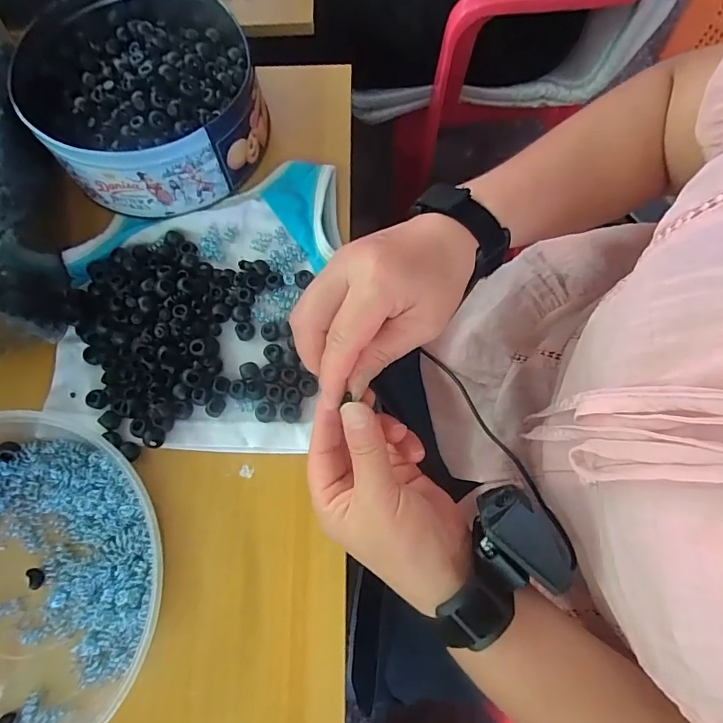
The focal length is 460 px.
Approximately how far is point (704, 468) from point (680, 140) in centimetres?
25.2

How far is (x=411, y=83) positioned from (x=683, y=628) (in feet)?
2.29

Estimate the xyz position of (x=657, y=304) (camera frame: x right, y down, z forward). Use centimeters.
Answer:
(15.2, -2.9, 23.6)

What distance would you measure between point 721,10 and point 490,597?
1202 millimetres

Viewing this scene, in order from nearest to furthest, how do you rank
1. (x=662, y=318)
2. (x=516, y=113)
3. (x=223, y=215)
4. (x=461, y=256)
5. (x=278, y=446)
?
(x=662, y=318) < (x=461, y=256) < (x=278, y=446) < (x=223, y=215) < (x=516, y=113)

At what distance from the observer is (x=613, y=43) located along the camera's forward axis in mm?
604

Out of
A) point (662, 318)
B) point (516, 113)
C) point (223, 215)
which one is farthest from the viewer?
point (516, 113)

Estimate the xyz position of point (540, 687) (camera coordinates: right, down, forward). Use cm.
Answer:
(10.2, 18.6, 25.6)

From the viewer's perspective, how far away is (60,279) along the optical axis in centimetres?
39.1

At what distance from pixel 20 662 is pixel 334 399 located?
0.954 feet

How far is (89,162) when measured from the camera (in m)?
0.35

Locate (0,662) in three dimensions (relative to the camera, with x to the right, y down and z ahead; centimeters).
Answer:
(-25.0, 20.9, 31.4)

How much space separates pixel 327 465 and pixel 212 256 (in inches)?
8.51

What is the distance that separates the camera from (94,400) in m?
0.36

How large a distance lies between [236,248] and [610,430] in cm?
31.8

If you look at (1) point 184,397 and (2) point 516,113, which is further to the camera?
(2) point 516,113

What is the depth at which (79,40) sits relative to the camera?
0.43m

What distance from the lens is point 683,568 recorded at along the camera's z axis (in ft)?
0.67

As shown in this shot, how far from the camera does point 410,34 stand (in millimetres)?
626

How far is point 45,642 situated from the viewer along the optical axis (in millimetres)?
315

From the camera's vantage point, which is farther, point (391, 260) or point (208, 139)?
point (208, 139)

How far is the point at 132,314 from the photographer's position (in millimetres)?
365

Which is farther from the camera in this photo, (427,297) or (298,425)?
(298,425)
